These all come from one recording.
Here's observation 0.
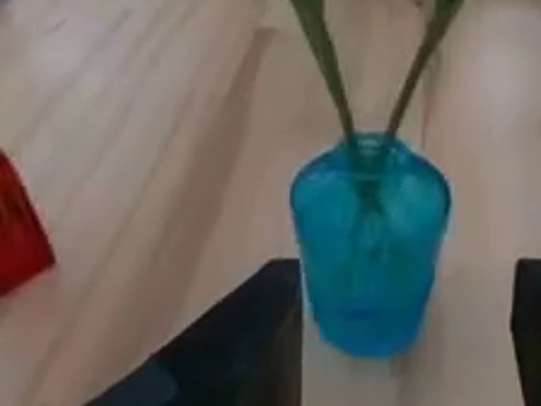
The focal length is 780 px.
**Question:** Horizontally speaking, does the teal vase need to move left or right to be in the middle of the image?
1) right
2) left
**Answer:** 2) left

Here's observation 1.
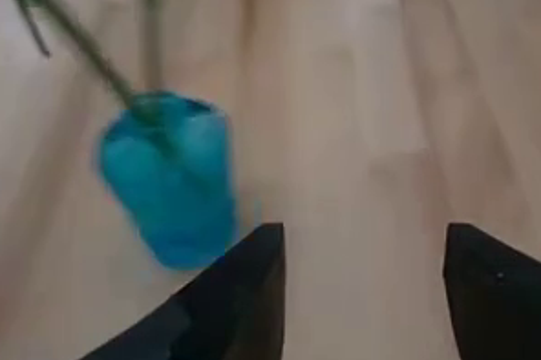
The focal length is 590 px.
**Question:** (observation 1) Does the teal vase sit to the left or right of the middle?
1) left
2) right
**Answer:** 1) left

